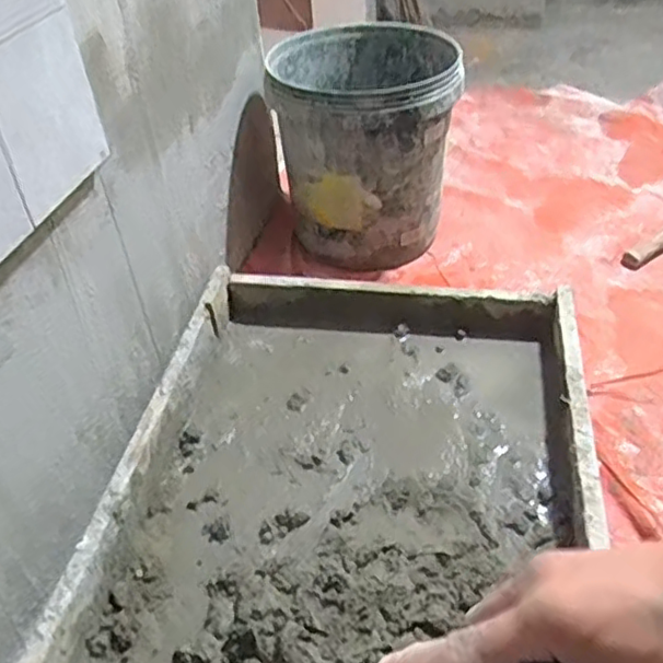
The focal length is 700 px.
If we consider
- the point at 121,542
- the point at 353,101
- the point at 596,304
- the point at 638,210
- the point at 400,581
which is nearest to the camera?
the point at 400,581

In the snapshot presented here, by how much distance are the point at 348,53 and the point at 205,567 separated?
0.930 metres

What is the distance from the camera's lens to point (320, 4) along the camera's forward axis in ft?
7.118

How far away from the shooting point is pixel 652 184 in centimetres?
139.9

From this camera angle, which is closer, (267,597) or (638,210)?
(267,597)

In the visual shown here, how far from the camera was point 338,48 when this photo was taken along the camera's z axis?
1.266 m

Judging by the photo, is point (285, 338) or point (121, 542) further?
point (285, 338)

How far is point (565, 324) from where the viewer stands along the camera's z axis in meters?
0.949

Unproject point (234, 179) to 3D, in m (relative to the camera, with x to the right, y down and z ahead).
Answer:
(-0.161, -0.252, 1.171)

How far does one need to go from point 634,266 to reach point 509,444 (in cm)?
49.6

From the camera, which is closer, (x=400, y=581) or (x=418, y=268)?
(x=400, y=581)

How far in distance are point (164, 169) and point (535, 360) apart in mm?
568

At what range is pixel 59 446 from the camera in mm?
762

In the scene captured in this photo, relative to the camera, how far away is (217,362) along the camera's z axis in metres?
1.026

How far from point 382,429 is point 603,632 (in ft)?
2.048

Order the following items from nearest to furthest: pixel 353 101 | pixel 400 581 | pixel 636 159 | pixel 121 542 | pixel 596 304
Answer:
pixel 400 581
pixel 121 542
pixel 353 101
pixel 596 304
pixel 636 159

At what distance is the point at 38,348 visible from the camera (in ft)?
2.311

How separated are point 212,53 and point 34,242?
20.07 inches

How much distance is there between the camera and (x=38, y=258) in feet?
2.266

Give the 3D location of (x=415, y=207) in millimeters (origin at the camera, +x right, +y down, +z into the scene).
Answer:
(140, -208, 1180)

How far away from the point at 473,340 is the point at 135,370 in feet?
1.583

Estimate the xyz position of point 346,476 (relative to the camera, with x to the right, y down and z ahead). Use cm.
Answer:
(1.8, 17.7, 85.9)

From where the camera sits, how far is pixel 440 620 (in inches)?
25.06
